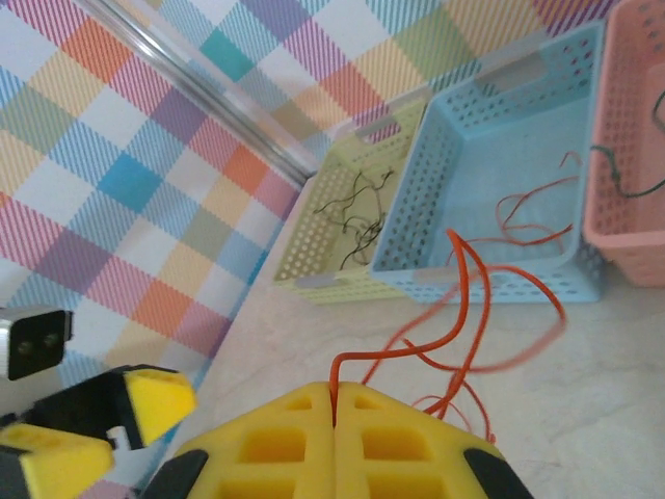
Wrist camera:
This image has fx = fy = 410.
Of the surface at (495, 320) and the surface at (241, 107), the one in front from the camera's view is the surface at (495, 320).
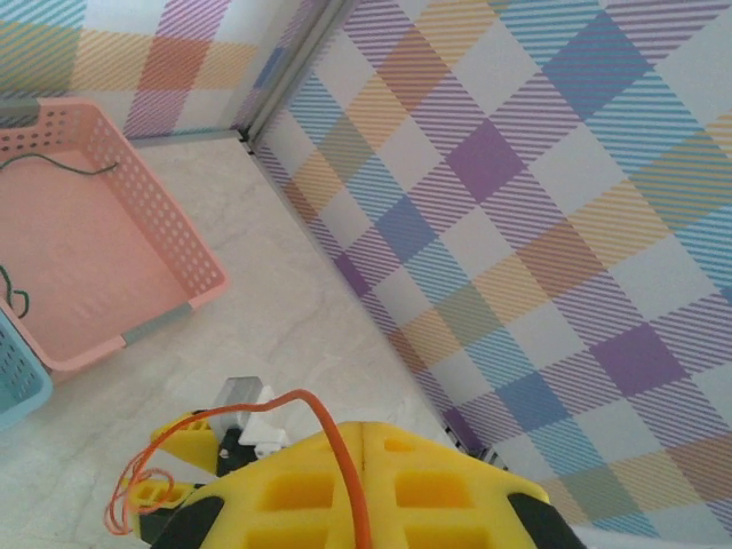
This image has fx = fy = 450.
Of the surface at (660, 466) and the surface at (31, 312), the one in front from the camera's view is the surface at (31, 312).
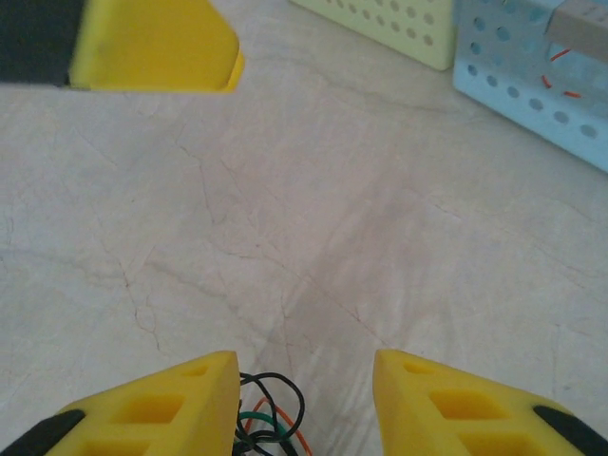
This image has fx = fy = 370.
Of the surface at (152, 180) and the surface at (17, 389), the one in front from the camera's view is the surface at (17, 389).
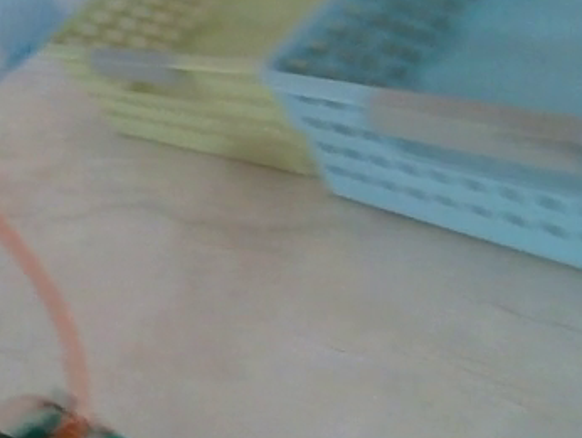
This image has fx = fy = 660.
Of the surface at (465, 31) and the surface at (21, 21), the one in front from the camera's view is the surface at (465, 31).
